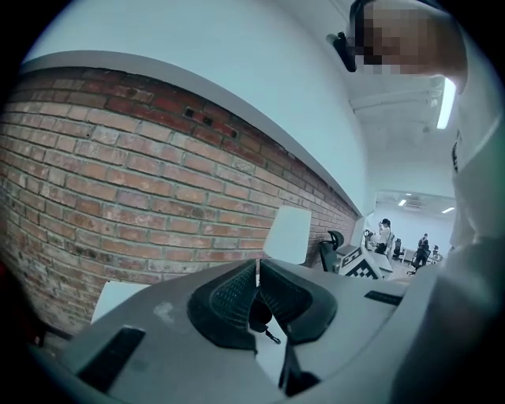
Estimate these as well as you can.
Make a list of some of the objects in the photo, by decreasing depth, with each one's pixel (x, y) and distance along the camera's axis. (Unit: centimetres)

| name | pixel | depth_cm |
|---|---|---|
| black office chair | [327, 248] | 87.8 |
| white chair | [287, 239] | 35.8 |

